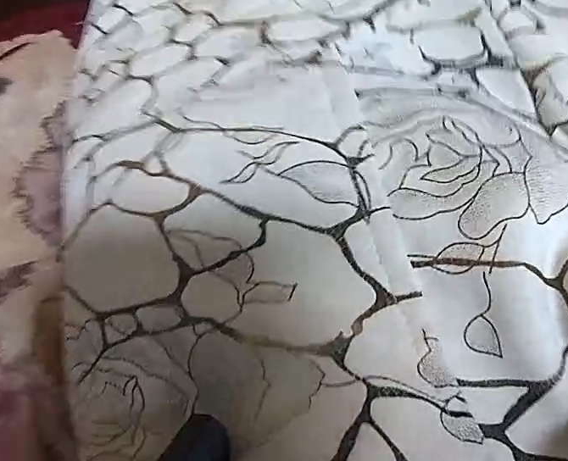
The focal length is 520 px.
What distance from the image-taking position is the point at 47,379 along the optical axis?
16.1 centimetres

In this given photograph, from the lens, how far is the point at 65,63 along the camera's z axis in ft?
0.820

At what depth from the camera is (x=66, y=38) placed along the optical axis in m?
0.264

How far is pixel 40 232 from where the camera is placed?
190 millimetres

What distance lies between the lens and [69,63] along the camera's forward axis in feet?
0.823

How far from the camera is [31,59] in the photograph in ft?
0.817

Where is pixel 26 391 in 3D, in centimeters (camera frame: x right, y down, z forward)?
(-9.1, 5.1, 15.7)

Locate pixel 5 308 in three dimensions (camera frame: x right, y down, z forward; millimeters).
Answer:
(-106, 25, 173)

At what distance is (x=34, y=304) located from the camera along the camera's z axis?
6.89 inches

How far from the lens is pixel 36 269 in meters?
0.182

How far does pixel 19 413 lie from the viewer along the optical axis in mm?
153
